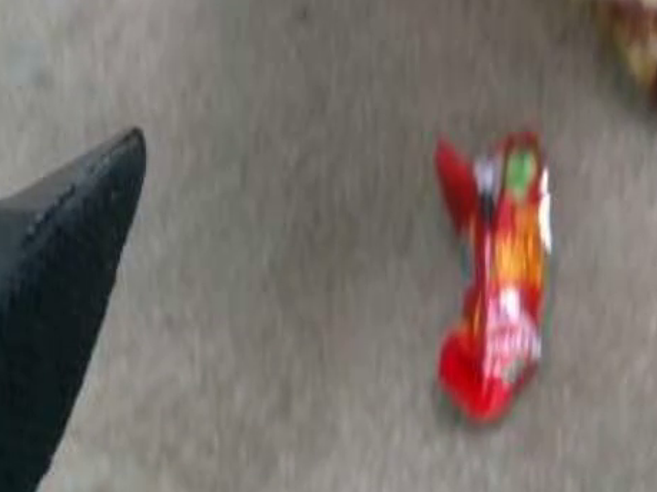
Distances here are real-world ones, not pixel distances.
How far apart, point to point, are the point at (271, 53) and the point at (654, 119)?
around 15 centimeters
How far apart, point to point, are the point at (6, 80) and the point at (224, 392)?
around 14 centimeters
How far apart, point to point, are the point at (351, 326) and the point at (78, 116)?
around 13 centimeters
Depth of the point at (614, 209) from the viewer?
around 23 centimeters
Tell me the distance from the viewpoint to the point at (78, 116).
around 28 centimeters
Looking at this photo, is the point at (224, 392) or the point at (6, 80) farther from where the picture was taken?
the point at (6, 80)
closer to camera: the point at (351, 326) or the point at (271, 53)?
the point at (351, 326)
